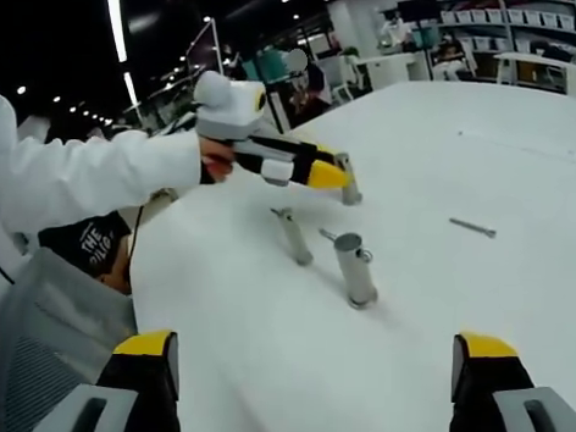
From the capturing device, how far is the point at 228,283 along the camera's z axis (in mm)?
278

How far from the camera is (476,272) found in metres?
0.171

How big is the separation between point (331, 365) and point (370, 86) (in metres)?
3.628

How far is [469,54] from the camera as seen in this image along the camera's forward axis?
2904 mm

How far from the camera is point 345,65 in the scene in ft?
9.321

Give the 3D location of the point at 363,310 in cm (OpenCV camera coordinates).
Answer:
(5.9, 7.5, 19.1)

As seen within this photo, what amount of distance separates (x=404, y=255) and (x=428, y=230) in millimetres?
43

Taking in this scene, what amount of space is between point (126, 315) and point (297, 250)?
0.881ft

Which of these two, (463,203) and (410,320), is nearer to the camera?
(410,320)

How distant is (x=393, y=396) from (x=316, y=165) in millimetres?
228

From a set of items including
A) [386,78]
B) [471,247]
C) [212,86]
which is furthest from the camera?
[386,78]

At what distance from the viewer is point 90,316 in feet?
0.813

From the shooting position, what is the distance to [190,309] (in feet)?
0.866

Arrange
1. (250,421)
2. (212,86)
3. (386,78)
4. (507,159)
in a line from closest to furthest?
1. (250,421)
2. (212,86)
3. (507,159)
4. (386,78)

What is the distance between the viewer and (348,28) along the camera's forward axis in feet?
14.078

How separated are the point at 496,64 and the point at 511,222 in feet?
16.061

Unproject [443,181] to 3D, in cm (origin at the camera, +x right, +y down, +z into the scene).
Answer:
(19.8, -4.6, 28.9)

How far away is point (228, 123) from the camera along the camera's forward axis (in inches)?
10.04

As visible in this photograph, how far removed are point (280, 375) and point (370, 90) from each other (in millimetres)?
3661

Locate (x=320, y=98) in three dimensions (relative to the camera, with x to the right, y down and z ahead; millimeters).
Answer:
(301, -1139, 2326)

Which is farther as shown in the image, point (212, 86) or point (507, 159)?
point (507, 159)

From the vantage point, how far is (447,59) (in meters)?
3.038

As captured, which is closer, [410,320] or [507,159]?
[410,320]
